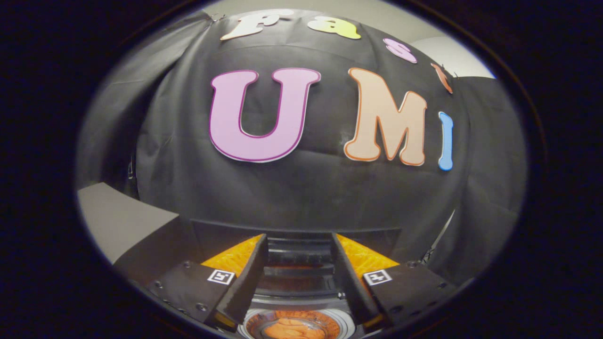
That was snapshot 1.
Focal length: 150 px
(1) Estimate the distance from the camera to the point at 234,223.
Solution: Around 14 in.
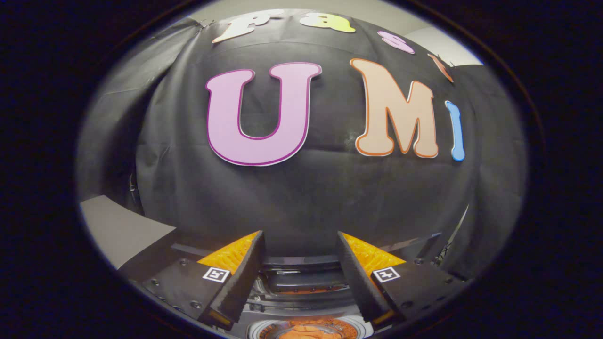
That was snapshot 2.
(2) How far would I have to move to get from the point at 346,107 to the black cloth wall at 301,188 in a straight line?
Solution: Around 9 in.
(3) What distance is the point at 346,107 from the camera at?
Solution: Around 12 in.
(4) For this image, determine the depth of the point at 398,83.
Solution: Around 12 in.
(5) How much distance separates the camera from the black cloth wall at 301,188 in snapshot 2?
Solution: Around 13 in.
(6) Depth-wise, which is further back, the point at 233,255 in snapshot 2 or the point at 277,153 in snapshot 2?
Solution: The point at 277,153 in snapshot 2.
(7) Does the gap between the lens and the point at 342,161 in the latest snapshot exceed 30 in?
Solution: No.
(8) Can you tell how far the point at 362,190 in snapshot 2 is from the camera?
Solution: Around 13 in.
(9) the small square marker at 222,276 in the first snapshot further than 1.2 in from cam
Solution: Yes.
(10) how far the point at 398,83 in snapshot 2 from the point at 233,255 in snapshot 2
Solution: Around 21 in.
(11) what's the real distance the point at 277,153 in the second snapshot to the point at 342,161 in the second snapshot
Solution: Around 5 in.
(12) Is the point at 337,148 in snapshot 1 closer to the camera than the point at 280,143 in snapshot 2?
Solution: No.
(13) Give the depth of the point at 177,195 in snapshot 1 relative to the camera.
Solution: Around 13 in.
